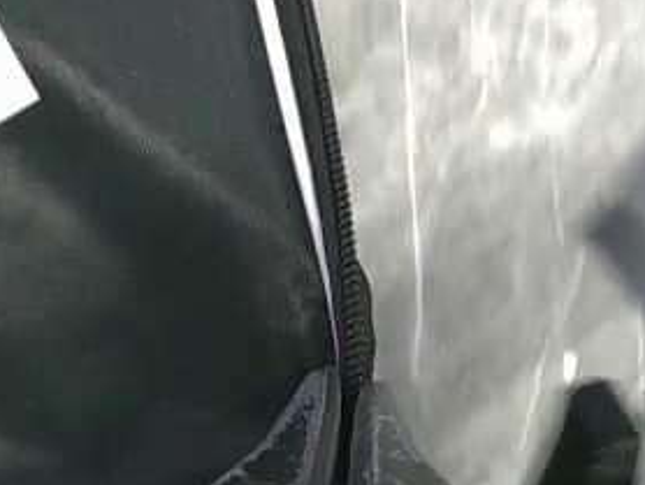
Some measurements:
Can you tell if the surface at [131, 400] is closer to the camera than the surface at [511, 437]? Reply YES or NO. YES.
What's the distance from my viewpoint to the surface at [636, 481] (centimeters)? Roughly 17.5cm.
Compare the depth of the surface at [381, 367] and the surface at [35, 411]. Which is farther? The surface at [381, 367].
